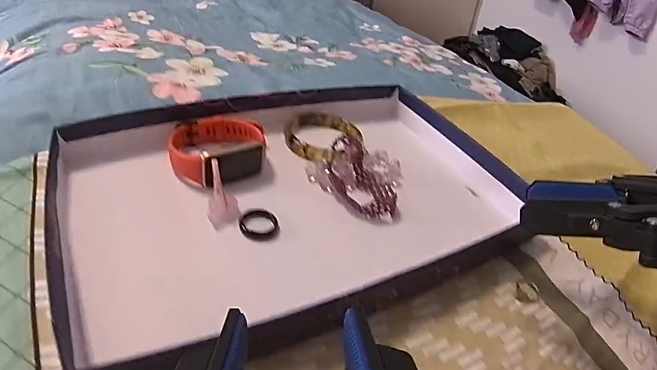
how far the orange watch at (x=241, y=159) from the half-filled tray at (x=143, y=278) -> 9.9 centimetres
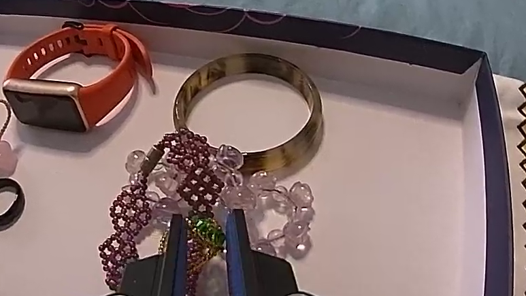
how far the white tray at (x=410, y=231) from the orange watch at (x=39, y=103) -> 16.0 centimetres
